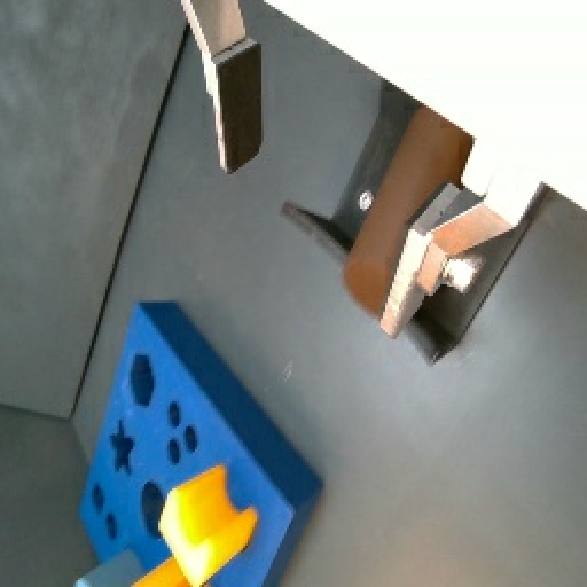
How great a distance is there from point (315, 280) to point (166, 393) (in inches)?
6.52

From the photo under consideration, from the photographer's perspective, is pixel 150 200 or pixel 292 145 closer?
pixel 292 145

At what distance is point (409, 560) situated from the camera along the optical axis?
26.7cm

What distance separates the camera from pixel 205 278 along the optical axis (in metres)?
0.388

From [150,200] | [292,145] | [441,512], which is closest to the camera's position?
[441,512]

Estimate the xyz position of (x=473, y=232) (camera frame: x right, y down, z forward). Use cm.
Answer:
(5.0, -1.3, 9.6)

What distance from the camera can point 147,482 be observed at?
365 mm

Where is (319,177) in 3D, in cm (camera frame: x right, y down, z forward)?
(2.9, -7.7, 31.1)

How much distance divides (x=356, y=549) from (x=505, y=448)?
131 mm

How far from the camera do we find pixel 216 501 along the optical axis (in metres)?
0.290

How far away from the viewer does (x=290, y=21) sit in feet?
1.076

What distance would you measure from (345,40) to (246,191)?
0.280m

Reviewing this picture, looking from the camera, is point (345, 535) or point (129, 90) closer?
point (345, 535)

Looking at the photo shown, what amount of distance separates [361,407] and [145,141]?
340 millimetres

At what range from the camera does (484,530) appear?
239 millimetres

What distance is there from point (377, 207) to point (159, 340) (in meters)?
0.242

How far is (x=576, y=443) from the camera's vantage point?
21.3cm

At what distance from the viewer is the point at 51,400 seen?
1.731 feet

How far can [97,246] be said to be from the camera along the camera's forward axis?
46.4 cm

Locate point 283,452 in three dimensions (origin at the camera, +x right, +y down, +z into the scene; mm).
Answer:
(-3, 102, 310)

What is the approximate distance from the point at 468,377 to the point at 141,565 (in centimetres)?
34.3

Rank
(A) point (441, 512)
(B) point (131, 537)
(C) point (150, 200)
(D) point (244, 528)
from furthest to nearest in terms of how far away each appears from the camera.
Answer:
1. (C) point (150, 200)
2. (B) point (131, 537)
3. (D) point (244, 528)
4. (A) point (441, 512)

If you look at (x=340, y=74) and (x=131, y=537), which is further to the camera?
(x=131, y=537)
